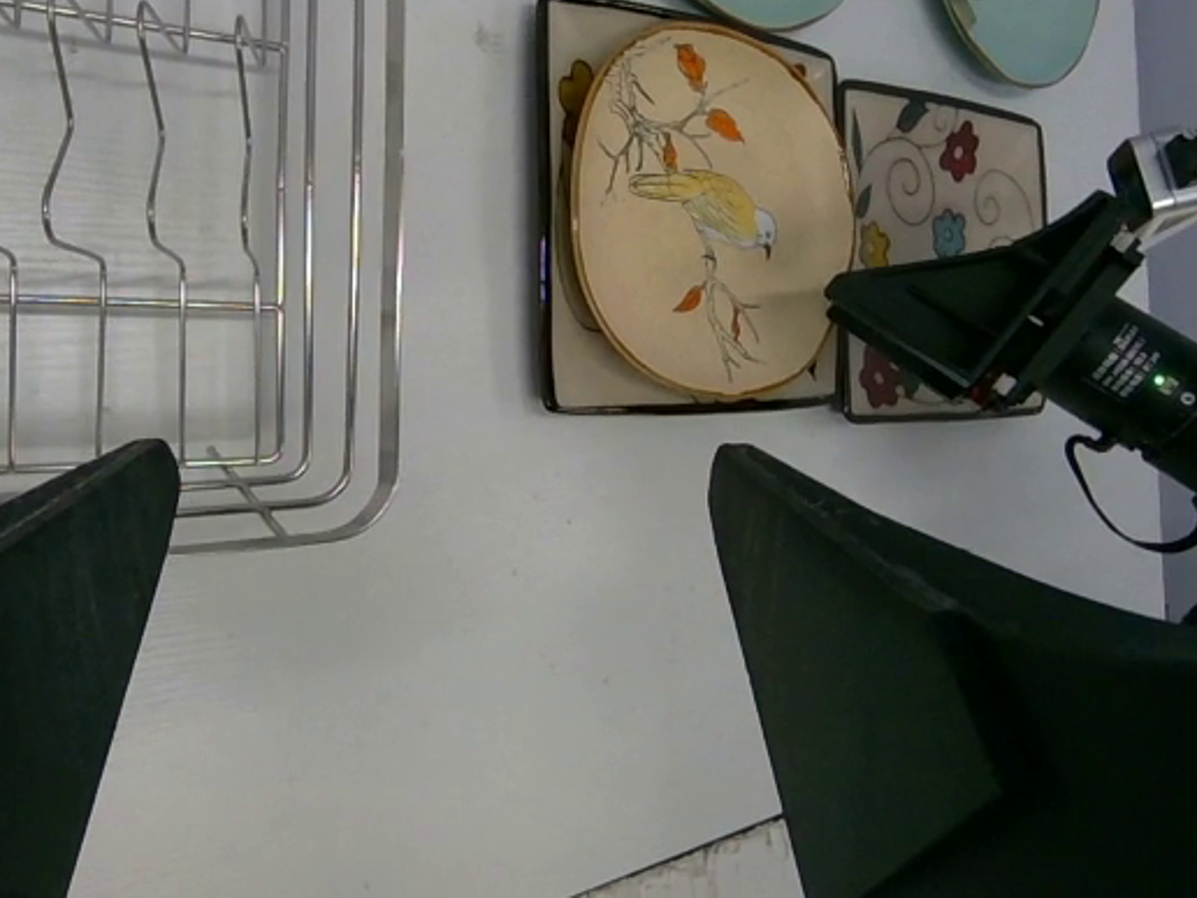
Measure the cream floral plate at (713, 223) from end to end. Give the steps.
True size ≈ 19.3 cm
Endpoints: (712, 26), (712, 397)
Size in pixels = 397 − 26 = 371 px
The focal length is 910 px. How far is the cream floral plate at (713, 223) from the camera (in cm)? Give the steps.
Distance = focal length × true size / size in pixels = 910 × 19.3 / 371 = 47.3 cm
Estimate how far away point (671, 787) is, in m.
0.49
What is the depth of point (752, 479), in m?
0.13
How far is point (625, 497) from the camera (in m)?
0.48
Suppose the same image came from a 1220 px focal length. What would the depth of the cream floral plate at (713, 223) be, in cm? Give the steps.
Distance = focal length × true size / size in pixels = 1220 × 19.3 / 371 = 63.5 cm
